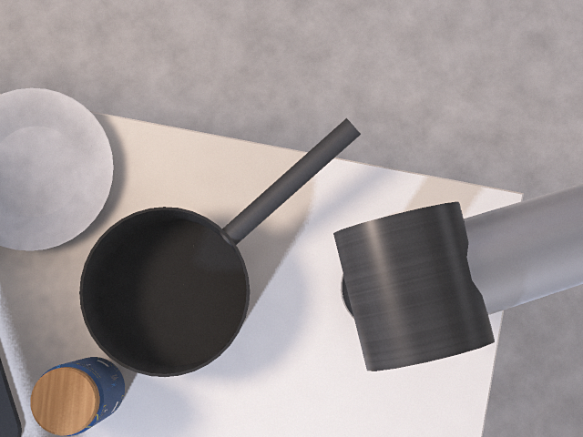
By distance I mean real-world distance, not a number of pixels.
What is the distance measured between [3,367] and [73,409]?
0.19m

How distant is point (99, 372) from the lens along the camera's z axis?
0.96m

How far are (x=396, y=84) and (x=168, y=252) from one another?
88.4cm

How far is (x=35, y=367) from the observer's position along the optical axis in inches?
42.10

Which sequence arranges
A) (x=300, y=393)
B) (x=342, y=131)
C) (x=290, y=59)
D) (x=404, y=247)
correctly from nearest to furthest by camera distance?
1. (x=404, y=247)
2. (x=342, y=131)
3. (x=300, y=393)
4. (x=290, y=59)

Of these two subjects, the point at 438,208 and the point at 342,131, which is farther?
the point at 342,131

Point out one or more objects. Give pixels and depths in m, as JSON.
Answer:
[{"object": "pot", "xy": [181, 276], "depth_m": 1.076}]

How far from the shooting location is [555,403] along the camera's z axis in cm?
179.5

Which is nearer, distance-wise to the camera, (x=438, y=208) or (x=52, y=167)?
(x=438, y=208)

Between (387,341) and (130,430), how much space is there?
631 millimetres

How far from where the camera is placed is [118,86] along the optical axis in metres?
1.84

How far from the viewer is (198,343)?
42.11 inches

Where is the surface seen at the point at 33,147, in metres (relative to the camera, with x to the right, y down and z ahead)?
(-0.285, -0.079, 1.087)

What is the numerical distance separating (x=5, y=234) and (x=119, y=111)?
2.622 ft

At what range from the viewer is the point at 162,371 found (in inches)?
39.22

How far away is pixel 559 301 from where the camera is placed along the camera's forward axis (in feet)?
5.94

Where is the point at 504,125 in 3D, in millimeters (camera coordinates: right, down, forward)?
(398, -175, 1840)

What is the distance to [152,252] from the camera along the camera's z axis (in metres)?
1.08
